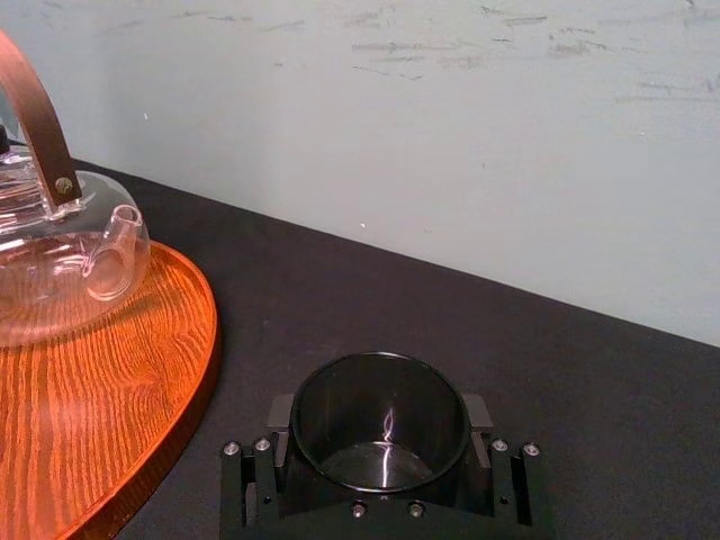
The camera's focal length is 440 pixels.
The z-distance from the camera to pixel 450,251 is 0.37 metres.
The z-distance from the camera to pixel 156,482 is 0.20 metres.
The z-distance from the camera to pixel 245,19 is 0.38 metres.
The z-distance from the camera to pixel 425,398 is 0.19 metres.
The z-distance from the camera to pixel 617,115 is 0.27 metres.
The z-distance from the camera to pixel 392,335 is 0.30 metres.
